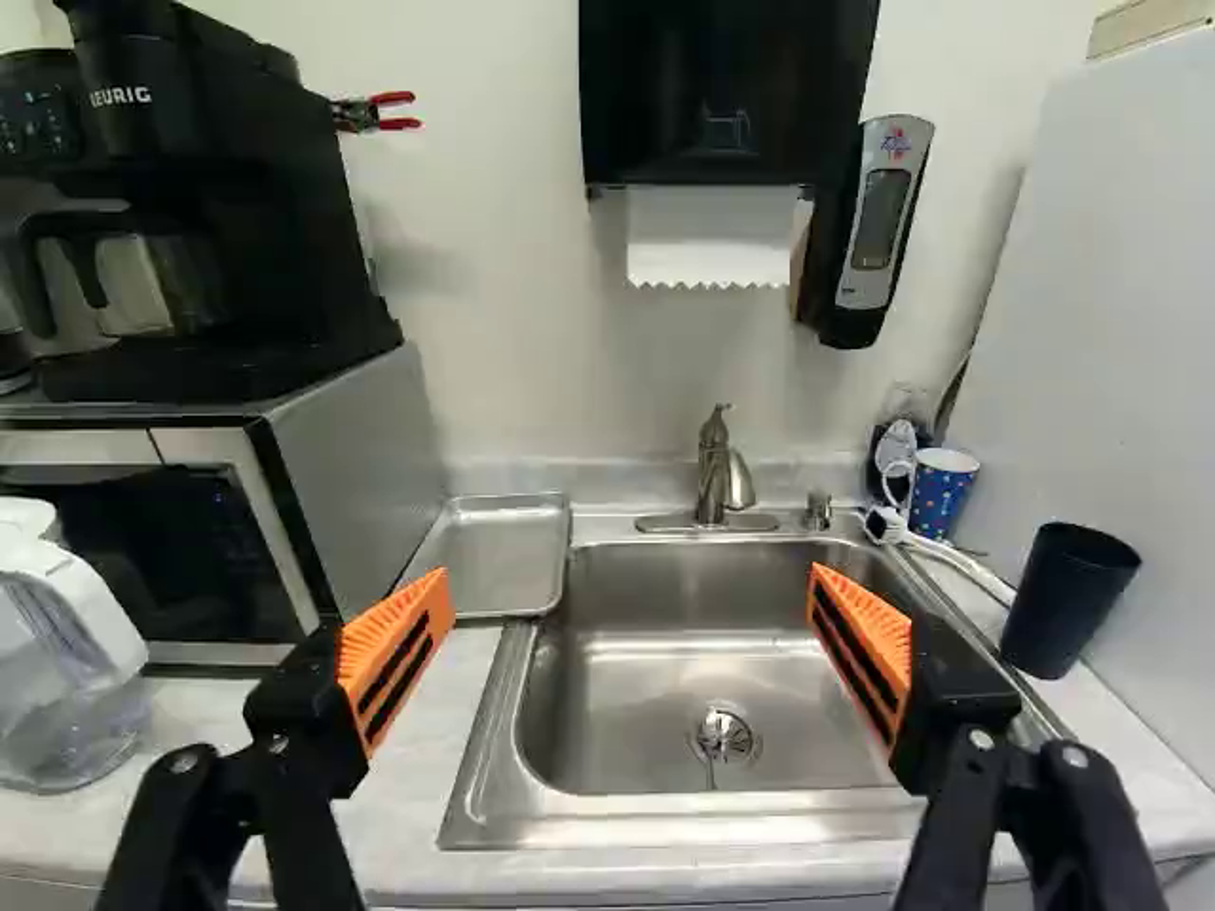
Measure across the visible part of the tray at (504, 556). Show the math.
Physical size ≈ 23.5 cm
Endpoints: (413, 561), (567, 553)
Apparent size = √((567 - 413)² + (561 - 553)²) = 154 px
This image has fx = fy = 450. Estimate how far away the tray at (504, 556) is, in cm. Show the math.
Distance from the camera = focal length · physical size / apparent size = 450 · 23.5 / 154 = 68.7 cm
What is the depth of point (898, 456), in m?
0.771
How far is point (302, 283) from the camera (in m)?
0.494
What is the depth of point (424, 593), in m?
0.160
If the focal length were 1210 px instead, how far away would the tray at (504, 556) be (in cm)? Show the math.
Distance from the camera = focal length · physical size / apparent size = 1210 · 23.5 / 154 = 184.6 cm
